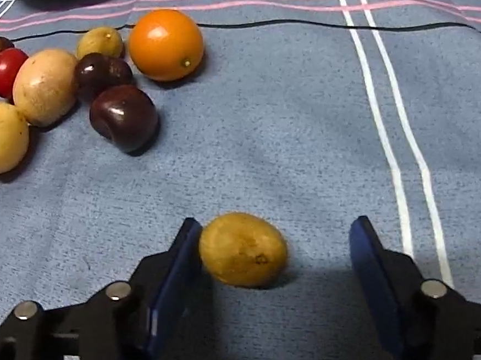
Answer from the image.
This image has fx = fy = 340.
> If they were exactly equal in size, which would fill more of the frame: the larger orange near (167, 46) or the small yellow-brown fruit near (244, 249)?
the small yellow-brown fruit
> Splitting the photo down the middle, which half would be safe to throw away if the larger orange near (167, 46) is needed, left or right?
right
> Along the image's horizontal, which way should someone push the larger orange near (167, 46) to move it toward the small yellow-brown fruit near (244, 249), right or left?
right
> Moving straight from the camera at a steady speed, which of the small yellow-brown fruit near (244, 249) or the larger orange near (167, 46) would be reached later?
the larger orange
